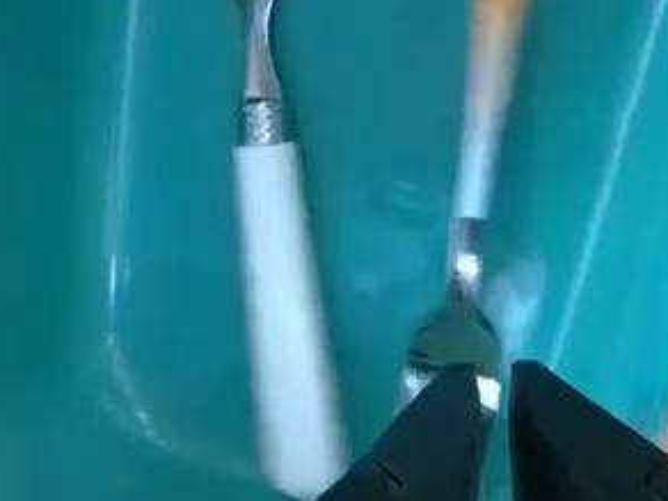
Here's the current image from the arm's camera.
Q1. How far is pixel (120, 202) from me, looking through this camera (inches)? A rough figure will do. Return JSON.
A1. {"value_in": 7}

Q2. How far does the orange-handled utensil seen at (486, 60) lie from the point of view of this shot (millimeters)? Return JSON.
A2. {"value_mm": 146}

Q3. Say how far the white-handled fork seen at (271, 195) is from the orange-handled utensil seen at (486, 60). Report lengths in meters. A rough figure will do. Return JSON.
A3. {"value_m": 0.05}

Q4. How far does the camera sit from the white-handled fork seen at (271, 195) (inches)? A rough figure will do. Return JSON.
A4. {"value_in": 6}

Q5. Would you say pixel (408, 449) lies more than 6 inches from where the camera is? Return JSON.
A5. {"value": false}

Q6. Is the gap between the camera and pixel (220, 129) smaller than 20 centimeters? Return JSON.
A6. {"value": true}

